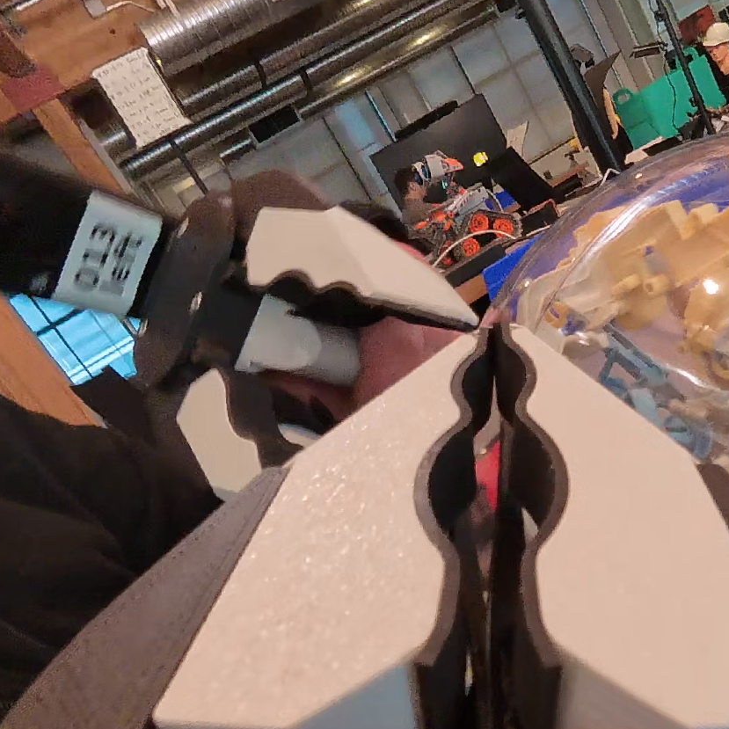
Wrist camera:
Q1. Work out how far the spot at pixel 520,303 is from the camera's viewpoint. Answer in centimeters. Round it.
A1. 18 cm

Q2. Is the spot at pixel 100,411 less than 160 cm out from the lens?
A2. No

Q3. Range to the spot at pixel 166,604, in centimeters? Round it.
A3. 8 cm

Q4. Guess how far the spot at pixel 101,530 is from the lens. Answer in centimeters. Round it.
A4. 39 cm

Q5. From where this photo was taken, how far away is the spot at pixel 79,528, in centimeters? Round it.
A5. 38 cm

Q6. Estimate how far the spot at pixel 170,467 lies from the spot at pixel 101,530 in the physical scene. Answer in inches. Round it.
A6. 4 in

